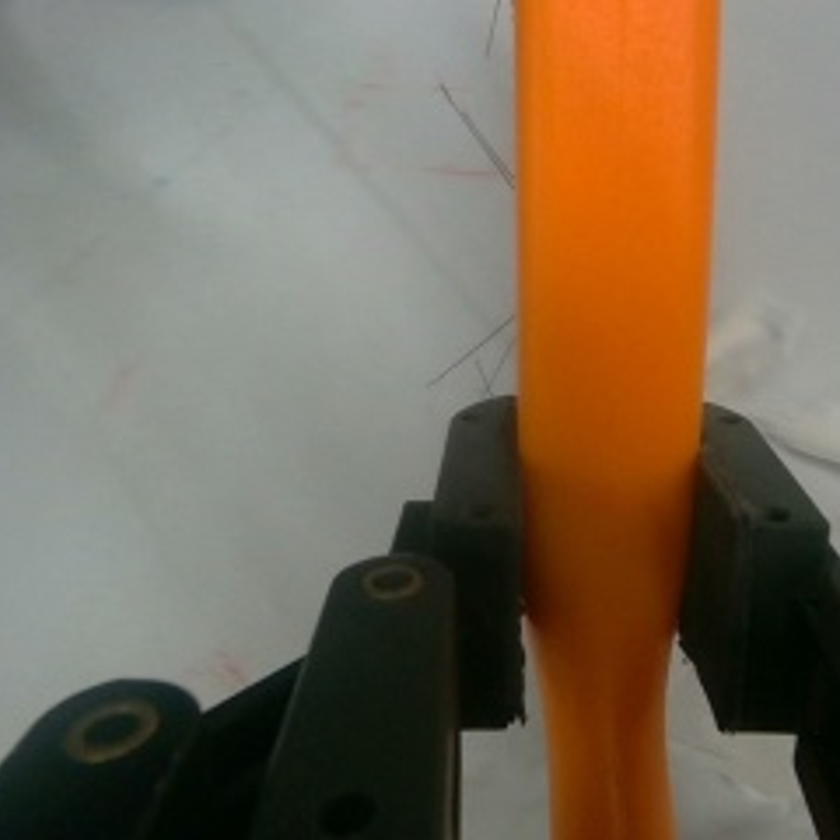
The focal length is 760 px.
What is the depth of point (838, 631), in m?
0.068
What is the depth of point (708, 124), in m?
0.082
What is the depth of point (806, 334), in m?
0.156
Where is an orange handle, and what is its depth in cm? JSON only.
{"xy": [617, 61], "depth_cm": 7.9}
